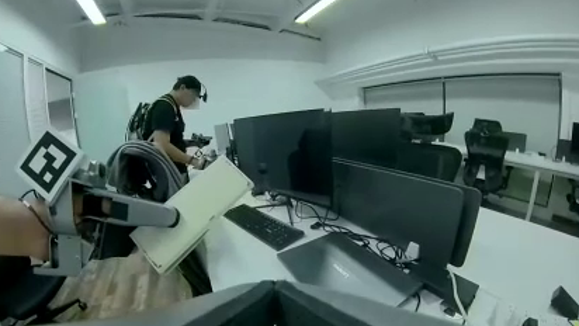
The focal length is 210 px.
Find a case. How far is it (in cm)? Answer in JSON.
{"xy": [190, 214], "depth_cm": 25.0}
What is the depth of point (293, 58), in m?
4.652
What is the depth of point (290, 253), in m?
0.674
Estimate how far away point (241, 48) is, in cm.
413.2
